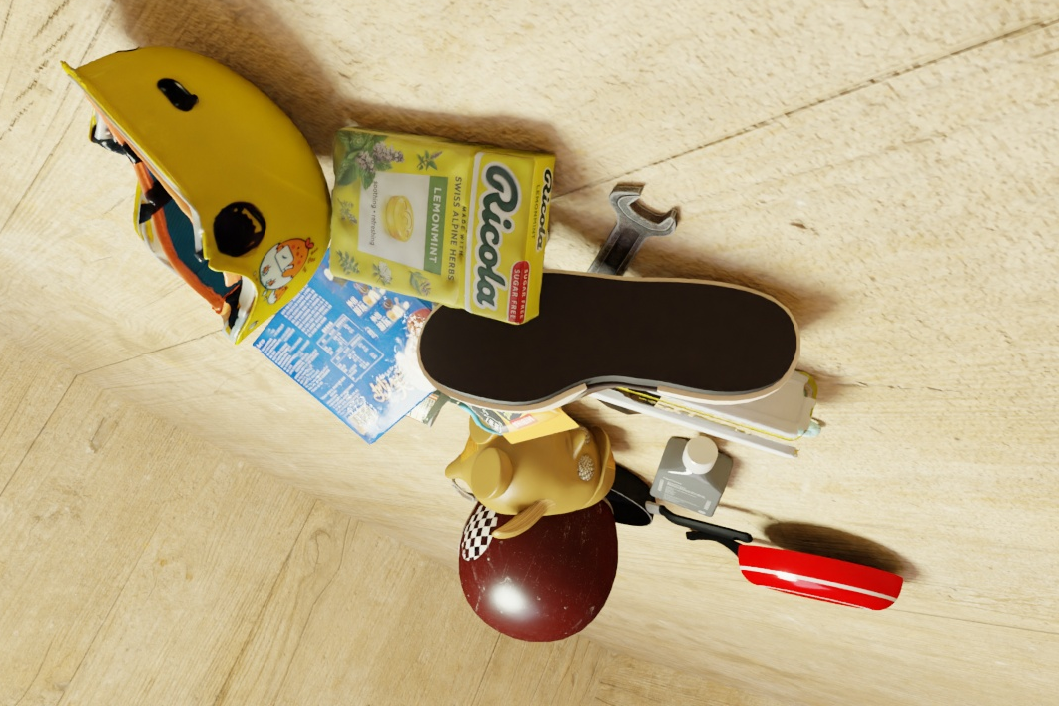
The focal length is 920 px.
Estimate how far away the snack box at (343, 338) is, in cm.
84.8
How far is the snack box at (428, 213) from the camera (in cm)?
68.3
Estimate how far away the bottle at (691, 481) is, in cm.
108.7
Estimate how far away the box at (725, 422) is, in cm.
82.1
